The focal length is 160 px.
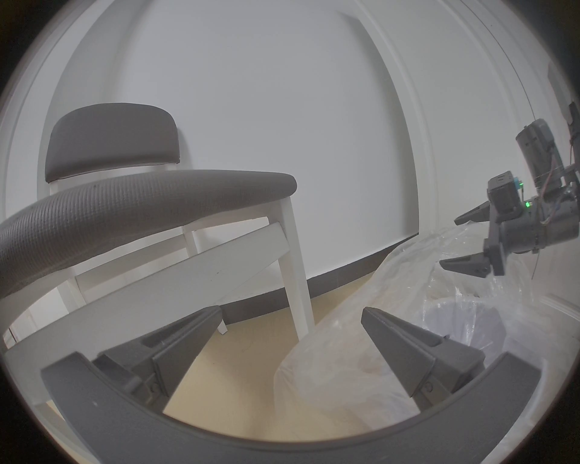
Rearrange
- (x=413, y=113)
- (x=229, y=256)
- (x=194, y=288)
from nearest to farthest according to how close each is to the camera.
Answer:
(x=194, y=288) → (x=229, y=256) → (x=413, y=113)

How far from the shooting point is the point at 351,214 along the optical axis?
1.988ft

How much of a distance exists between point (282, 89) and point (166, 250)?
2.143ft

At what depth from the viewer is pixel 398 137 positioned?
61.6 centimetres

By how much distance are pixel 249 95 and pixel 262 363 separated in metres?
0.845

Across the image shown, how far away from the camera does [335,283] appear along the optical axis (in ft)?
2.059

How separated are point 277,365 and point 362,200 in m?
0.655

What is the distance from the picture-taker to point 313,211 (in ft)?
1.829

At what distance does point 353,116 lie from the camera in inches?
21.07

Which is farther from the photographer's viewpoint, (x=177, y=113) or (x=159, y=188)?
(x=177, y=113)

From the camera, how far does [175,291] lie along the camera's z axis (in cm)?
8.7

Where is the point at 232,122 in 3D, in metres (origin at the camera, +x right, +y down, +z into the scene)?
(-0.188, -0.361, 0.427)

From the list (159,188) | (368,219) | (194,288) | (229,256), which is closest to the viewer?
(159,188)

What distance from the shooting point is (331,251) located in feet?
1.997

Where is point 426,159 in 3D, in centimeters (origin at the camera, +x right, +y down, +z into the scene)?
(41.5, -22.4, 35.1)

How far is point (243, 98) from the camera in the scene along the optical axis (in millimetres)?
418

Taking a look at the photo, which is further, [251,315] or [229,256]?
[251,315]

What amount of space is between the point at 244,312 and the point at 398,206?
84.1cm

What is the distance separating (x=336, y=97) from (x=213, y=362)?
1.058 metres

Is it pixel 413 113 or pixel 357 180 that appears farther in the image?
pixel 357 180

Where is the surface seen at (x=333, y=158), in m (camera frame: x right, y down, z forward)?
(0.163, -0.280, 0.543)

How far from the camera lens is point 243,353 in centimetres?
39.1

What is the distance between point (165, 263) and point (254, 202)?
0.520 m
